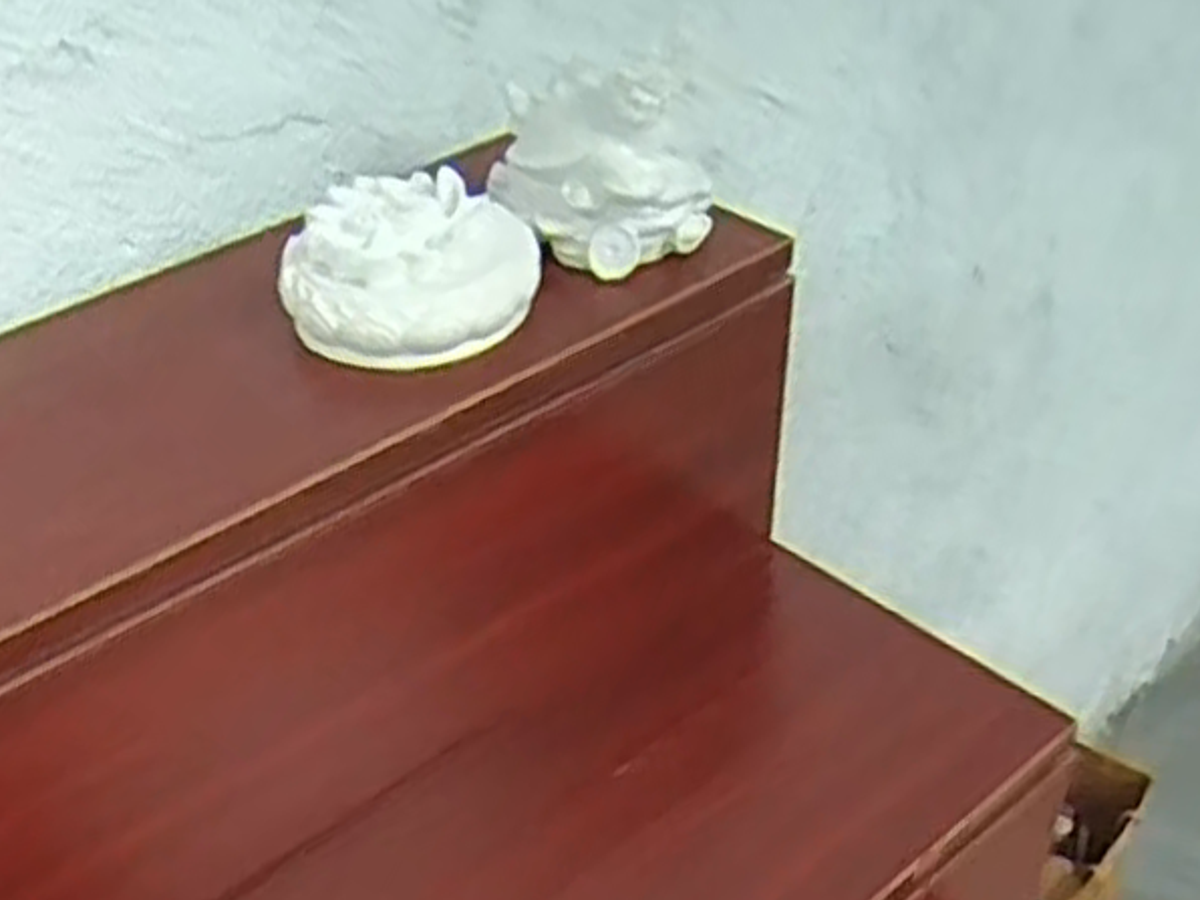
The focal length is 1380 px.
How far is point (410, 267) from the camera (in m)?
0.590
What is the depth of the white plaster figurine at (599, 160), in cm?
66.0
